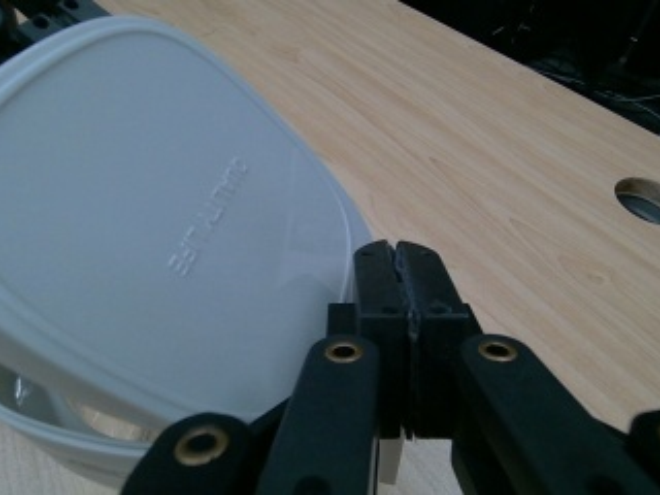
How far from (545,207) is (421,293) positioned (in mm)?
251

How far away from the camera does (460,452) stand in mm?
72

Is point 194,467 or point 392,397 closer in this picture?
point 194,467

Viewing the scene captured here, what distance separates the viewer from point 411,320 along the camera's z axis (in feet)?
0.27

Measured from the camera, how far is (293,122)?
35.3cm

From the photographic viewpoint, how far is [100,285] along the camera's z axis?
75 mm

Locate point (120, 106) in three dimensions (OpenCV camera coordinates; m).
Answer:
(-0.040, -0.027, 0.087)

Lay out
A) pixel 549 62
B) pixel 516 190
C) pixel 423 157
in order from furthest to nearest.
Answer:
pixel 549 62 > pixel 423 157 > pixel 516 190

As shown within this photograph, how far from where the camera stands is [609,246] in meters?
0.28

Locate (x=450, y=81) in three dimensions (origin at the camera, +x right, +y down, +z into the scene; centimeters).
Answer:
(11.1, -15.2, 40.3)

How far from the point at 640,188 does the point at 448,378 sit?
33.1 cm

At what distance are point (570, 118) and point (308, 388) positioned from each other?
39.5 cm

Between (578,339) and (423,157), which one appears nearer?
(578,339)

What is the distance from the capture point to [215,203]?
9.6 cm

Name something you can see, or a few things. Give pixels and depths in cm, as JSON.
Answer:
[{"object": "lid", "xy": [124, 207], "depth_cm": 8.2}]

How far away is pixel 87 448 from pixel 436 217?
24.2cm

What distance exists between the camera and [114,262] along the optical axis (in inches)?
3.05

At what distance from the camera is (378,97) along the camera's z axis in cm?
38.1
